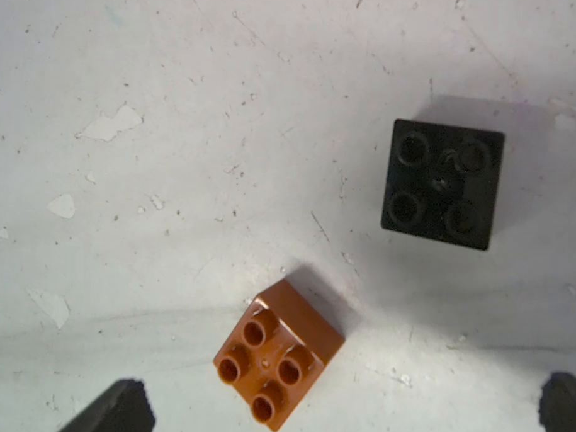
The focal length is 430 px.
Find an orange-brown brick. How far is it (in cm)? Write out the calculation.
Position in the image: (278, 354)
Endpoints: (236, 324), (315, 383)
Span in pixels = sqrt((315 - 236)^2 + (383 - 324)^2) = 99 px
Actual span ≈ 3.1 cm
Distance from the camera = focal length * actual span / span in pixels = 430 * 3.1 / 99 = 13.5 cm
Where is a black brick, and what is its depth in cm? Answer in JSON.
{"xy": [445, 184], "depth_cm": 12.1}
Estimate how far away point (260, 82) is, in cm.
16.4
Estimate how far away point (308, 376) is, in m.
0.138
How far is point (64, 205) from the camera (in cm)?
20.1
